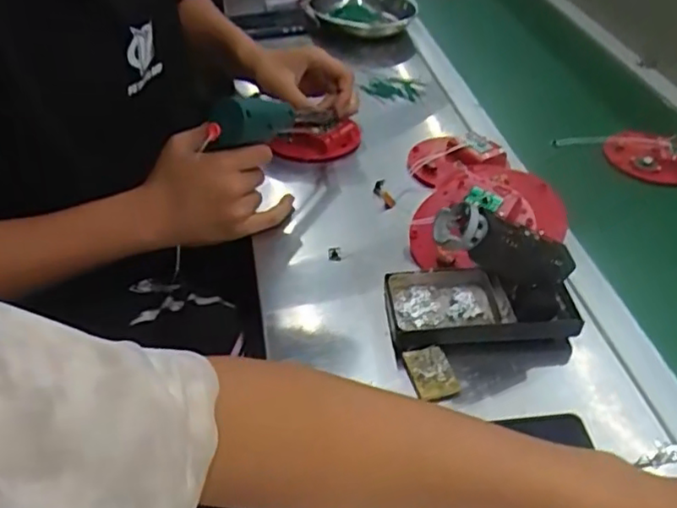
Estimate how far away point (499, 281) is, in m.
0.494
